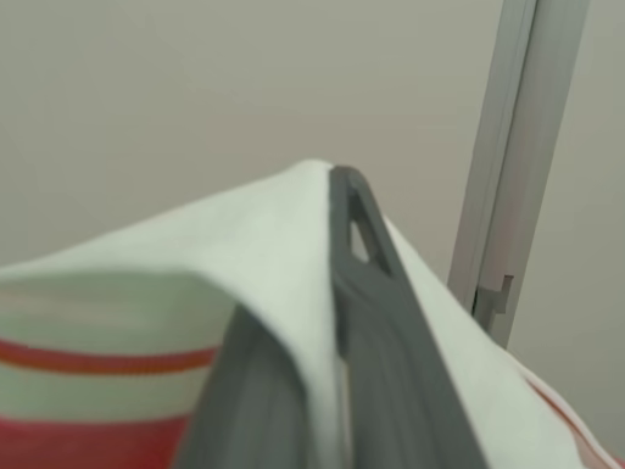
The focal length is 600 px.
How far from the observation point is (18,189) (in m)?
0.386

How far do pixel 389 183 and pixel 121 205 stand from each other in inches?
7.28

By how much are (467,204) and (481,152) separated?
1.59 inches

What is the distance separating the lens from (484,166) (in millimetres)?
443

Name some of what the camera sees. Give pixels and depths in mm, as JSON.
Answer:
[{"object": "metal post", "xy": [535, 29], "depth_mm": 413}]

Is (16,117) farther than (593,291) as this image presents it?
No

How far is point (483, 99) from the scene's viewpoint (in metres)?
0.424

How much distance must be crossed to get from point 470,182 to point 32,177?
0.992 ft

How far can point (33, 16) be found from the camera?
352 mm

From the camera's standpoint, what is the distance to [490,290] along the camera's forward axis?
0.484 meters

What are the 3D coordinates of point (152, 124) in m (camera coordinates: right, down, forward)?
(-0.103, -0.071, 0.387)

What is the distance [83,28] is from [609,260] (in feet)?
1.427

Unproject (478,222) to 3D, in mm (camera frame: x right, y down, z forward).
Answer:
(127, -9, 459)

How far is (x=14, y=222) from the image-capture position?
39.2cm

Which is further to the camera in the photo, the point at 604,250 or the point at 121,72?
the point at 604,250

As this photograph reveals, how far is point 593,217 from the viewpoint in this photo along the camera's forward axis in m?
0.477

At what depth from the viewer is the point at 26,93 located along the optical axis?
0.366m
